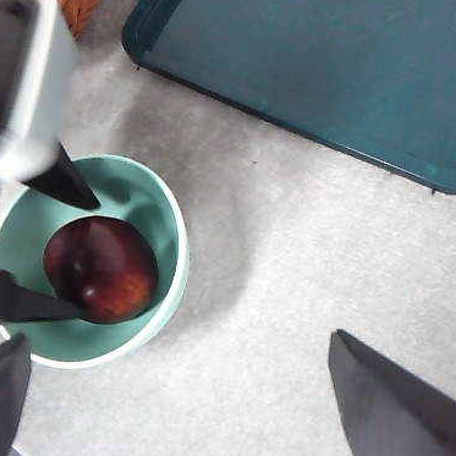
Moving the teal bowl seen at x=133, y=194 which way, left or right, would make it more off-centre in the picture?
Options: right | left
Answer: left
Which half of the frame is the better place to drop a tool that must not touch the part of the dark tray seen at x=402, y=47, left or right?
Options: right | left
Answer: left
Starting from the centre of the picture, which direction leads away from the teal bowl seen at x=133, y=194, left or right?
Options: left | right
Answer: right
